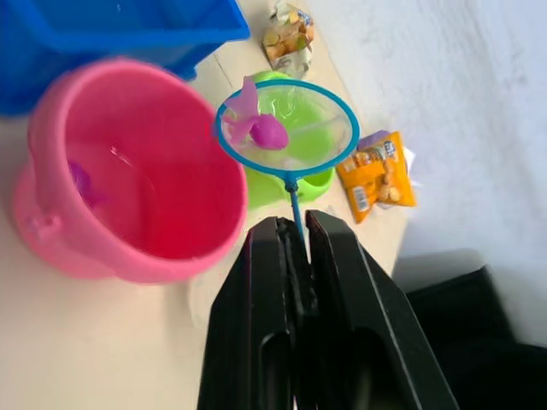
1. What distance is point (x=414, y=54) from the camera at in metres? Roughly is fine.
About 0.68 m.
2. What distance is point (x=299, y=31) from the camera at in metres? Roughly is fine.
About 0.48 m.
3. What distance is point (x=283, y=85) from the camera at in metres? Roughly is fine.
About 0.19 m.
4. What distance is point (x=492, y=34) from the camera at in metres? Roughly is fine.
About 0.61 m.
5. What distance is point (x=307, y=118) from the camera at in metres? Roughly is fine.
About 0.19 m.
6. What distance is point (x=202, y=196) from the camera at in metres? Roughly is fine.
About 0.25 m.
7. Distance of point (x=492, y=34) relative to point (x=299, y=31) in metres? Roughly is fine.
About 0.39 m.
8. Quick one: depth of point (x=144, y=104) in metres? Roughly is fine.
About 0.21 m.
